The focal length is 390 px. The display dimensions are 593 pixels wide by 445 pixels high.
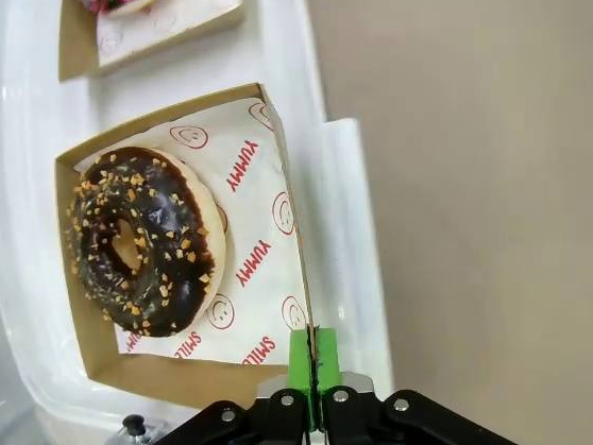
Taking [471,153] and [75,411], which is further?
[75,411]

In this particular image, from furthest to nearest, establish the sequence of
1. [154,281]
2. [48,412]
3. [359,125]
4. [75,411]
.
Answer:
[48,412] > [75,411] > [359,125] > [154,281]

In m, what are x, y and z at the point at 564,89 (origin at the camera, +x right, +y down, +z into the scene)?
(0.152, -0.078, 0.172)

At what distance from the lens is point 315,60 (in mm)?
190

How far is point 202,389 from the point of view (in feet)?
0.642

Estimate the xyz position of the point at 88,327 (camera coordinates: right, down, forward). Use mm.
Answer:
(-129, 64, 207)

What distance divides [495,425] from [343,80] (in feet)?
0.755

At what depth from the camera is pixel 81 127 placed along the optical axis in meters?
0.235

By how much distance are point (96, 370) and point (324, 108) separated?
210 millimetres

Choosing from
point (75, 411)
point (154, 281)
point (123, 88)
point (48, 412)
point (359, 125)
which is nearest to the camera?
point (154, 281)

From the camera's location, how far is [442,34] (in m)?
0.185

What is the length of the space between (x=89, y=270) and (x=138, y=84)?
0.390 feet

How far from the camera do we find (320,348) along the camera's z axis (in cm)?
13.2

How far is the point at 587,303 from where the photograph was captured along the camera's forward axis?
180 millimetres

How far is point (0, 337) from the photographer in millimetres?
246

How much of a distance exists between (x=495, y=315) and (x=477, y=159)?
0.289 feet

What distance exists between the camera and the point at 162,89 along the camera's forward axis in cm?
21.6

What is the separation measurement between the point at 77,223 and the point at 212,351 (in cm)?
10.9

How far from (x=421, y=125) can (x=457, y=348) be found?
0.417 ft

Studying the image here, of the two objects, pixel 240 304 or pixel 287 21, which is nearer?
pixel 287 21

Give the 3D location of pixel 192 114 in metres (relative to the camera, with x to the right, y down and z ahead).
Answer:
(-0.055, -0.058, 0.194)

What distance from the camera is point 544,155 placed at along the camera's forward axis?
180 millimetres

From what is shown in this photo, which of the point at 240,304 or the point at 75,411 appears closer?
the point at 240,304
